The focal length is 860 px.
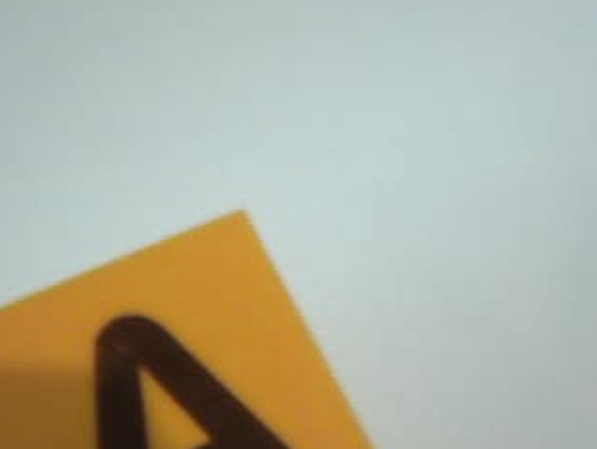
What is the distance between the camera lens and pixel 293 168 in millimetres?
179

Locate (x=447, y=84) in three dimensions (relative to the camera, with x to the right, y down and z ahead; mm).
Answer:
(33, -31, 194)

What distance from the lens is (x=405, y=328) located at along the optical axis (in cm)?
16.7

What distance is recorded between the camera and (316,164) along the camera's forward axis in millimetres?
180

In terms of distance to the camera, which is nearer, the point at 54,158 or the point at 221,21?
the point at 54,158

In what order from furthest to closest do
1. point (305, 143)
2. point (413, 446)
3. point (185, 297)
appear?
point (305, 143), point (413, 446), point (185, 297)

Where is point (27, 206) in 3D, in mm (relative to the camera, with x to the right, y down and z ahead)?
(-52, -3, 167)

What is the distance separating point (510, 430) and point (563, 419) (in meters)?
0.011

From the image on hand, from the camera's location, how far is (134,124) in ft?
0.584

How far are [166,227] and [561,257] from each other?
0.081m

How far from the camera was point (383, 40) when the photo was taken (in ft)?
0.647

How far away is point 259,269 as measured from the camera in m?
0.109

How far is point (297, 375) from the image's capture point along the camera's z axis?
4.06 inches

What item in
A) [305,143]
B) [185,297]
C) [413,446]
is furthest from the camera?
[305,143]

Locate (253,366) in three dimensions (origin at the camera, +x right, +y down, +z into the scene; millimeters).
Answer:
(-5, 17, 103)

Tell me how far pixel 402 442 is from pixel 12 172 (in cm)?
9.1

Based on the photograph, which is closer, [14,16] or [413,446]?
[413,446]

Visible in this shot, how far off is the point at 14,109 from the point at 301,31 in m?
0.064

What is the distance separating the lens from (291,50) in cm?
19.2

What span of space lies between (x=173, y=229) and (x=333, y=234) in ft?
0.105

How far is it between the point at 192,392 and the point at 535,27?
0.142m

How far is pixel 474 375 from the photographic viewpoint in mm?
165

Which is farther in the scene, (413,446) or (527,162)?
(527,162)
